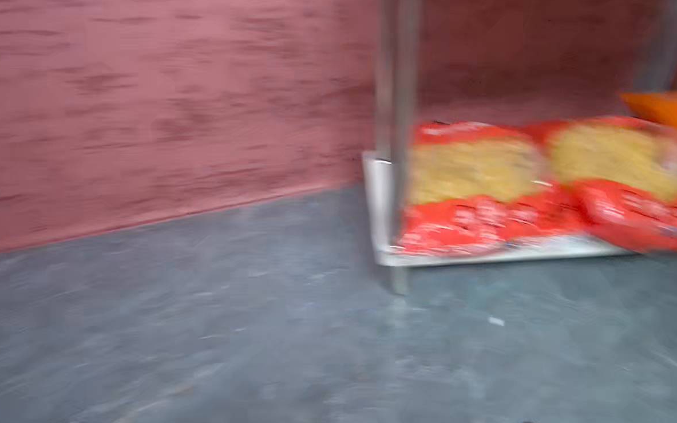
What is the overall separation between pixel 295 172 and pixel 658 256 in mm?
483

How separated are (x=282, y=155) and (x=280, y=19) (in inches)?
6.56

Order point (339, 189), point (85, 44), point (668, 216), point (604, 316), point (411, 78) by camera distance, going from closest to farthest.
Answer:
point (411, 78) < point (668, 216) < point (604, 316) < point (85, 44) < point (339, 189)

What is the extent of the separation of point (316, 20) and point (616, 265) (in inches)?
17.55

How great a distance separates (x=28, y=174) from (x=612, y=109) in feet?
3.002

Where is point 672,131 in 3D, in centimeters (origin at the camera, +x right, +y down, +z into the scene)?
(36.6, -8.2, 39.2)

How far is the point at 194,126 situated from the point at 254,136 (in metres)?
0.075

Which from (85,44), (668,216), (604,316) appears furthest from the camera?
(85,44)

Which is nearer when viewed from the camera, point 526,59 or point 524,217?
point 524,217

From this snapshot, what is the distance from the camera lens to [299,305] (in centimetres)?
40.6

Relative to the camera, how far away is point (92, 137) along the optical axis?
1.627 feet

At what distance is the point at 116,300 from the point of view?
43.2 cm

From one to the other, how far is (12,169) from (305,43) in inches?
14.71

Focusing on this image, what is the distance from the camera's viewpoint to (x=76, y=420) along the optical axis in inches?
12.94

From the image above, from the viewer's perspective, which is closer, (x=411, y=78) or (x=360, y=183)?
(x=411, y=78)

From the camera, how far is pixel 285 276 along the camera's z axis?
441 millimetres

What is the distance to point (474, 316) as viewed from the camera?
1.234 ft

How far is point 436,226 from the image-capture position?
33.4cm

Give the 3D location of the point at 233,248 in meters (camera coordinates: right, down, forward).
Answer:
(-0.125, 0.044, 0.485)

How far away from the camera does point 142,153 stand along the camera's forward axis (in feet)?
1.703

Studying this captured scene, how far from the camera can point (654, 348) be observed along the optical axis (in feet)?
1.086

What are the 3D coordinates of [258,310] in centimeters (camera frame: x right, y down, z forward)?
(-8.0, 9.6, 40.4)
